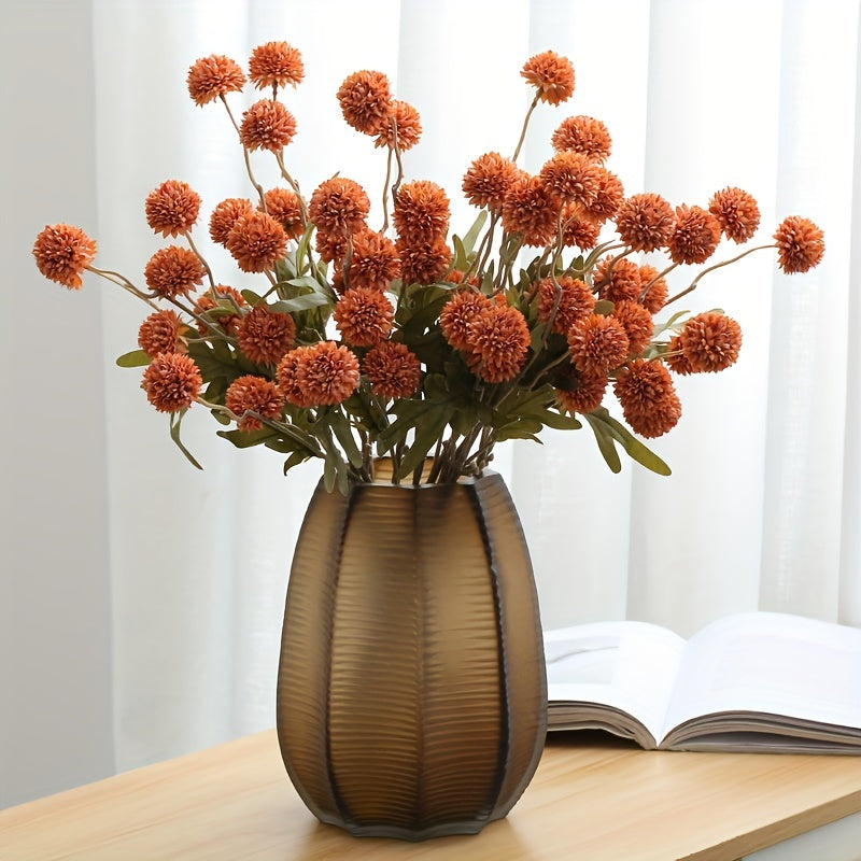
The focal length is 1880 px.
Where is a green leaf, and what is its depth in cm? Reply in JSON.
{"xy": [634, 445], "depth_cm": 130.1}
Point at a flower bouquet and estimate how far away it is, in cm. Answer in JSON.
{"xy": [426, 290], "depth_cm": 126.8}
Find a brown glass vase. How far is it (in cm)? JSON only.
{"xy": [410, 661], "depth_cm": 128.4}
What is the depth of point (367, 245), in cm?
122.5
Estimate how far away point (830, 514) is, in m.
1.93
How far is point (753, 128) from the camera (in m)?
1.90
